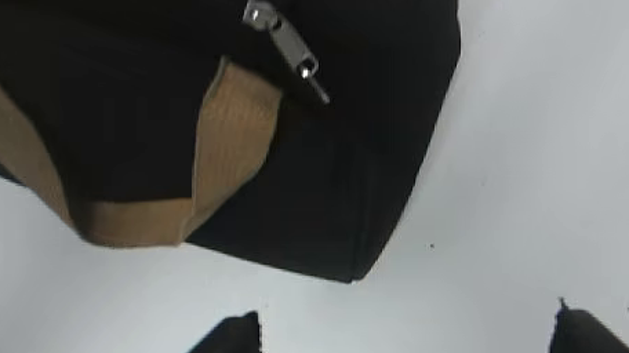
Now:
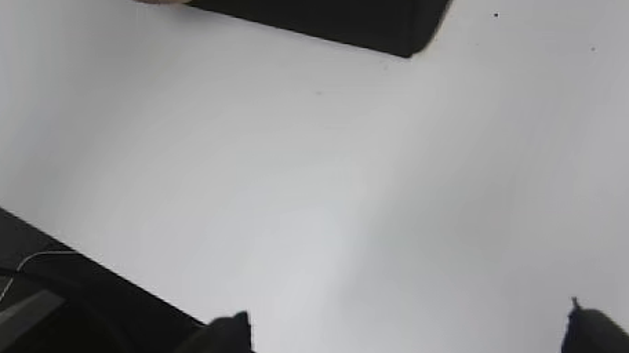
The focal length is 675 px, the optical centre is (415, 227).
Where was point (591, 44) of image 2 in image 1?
[512, 280]
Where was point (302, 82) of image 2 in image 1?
[251, 300]
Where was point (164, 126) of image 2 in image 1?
[118, 335]
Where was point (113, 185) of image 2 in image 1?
out of view
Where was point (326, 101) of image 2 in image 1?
[272, 319]
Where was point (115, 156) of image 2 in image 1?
out of view
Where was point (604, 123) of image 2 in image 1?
[522, 351]
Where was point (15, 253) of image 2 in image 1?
out of view
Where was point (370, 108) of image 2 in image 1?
[312, 327]
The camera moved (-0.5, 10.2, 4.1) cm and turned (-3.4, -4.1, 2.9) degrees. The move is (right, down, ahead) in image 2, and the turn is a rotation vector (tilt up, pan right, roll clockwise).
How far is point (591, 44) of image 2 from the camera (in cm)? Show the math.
Match in image 1: (512, 280)
Lens distortion: small
Without the rotation = (512, 280) rotated by (3.4, 4.1, -2.9) degrees = (563, 234)
Shift in y = 234 - 44 = 190 px
Pixels from centre = 234 - 227 = 7 px
Depth = (focal length * move down - pixels from centre * move ahead) / shift = (675 * 10.2 - 7 * 4.1) / 190 = (6885 - 28.7) / 190 = 6856.3 / 190 = 36.1 cm
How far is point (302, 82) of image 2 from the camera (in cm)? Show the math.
Match in image 1: (251, 300)
Lens distortion: small
Without the rotation = (251, 300) rotated by (3.4, 4.1, -2.9) degrees = (305, 266)
Shift in y = 266 - 82 = 184 px
Pixels from centre = 266 - 227 = 39 px
Depth = (focal length * move down - pixels from centre * move ahead) / shift = (675 * 10.2 - 39 * 4.1) / 184 = (6885 - 159.9) / 184 = 6725.1 / 184 = 36.5 cm
